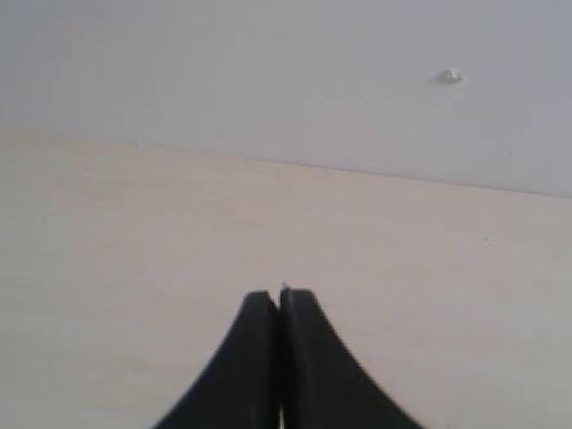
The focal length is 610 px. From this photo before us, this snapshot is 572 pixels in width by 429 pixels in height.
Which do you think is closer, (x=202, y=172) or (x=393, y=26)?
(x=393, y=26)

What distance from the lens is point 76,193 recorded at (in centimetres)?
61.9

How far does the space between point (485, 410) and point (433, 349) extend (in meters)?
0.06

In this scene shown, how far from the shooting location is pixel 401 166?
713 mm

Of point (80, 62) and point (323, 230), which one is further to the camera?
point (80, 62)

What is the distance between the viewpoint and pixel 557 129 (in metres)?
0.67

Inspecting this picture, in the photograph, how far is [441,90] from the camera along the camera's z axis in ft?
2.15

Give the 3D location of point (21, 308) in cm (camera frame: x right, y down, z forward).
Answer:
(-19.7, 7.0, 46.2)

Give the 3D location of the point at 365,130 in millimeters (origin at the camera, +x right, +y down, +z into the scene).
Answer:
(90, -95, 691)

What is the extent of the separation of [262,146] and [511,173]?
0.938 feet

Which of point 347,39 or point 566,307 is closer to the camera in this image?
point 566,307

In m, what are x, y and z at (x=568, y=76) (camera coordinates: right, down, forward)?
(0.291, -0.142, 0.635)

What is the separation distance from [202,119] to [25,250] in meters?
0.26

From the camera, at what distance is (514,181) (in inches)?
27.92

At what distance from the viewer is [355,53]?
2.103 ft

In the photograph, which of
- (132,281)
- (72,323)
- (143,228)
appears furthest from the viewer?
(143,228)

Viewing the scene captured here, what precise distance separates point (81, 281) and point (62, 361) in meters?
0.09

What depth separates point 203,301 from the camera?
49.0 cm

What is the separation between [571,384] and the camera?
1.477ft

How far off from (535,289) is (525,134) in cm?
20.4

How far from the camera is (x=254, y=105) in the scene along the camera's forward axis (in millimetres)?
685

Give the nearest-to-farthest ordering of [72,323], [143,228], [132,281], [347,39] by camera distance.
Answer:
1. [72,323]
2. [132,281]
3. [143,228]
4. [347,39]

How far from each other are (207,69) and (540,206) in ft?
1.31
